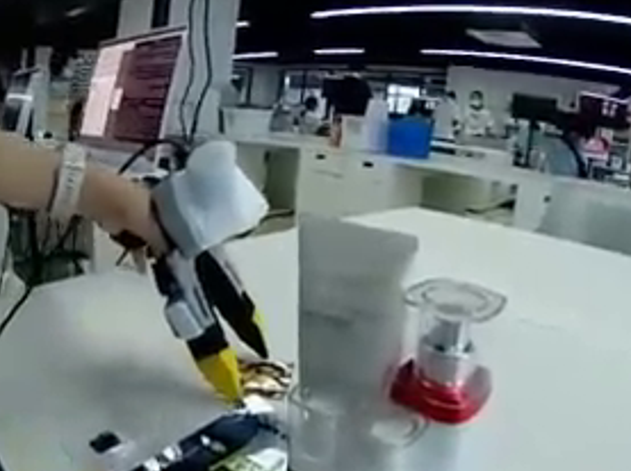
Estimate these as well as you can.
nearer of the gold sachet at (269,378) and the red-collared pump bottle at (438,383) ... red-collared pump bottle
the tall tube at (354,303) camera range (cm) ... 20.2
the surface at (247,87) distance to camera (cm) ... 563.5
the surface at (197,426) distance from lens (cm) ... 34.3
depth to the surface at (190,458) (cm) ... 30.2
range to the surface at (169,378) (cm) ... 40.9
the surface at (381,64) vs the surface at (167,406) nearer camera ... surface at (167,406)
